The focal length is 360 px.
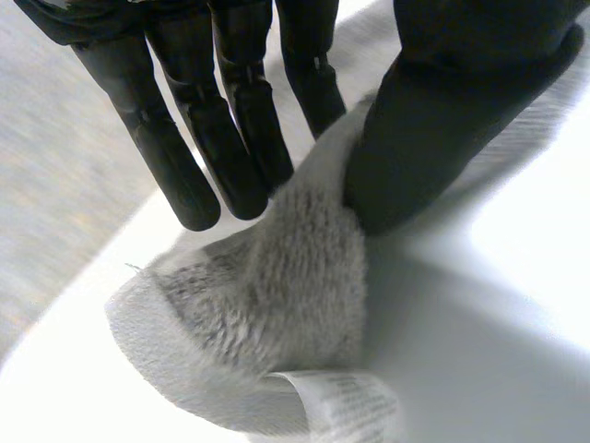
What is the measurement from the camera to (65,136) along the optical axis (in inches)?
22.75

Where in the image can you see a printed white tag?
(346, 406)

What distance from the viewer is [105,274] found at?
22.43 inches

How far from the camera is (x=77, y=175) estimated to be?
59.4 centimetres

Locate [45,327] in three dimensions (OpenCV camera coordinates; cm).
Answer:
(-41.5, 17.0, 59.4)

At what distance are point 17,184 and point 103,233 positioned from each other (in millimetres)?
144

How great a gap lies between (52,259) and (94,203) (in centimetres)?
11.4

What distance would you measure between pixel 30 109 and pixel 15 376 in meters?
0.399

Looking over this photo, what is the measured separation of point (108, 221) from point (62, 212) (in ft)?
0.230

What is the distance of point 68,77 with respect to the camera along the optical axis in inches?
22.31

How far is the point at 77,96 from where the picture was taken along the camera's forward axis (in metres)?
0.577

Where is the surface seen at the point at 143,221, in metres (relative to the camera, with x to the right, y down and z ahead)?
(-0.268, -0.006, 0.635)

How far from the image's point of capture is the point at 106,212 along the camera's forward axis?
624mm

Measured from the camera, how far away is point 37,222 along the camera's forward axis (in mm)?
578

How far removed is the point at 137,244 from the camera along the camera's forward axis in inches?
22.20
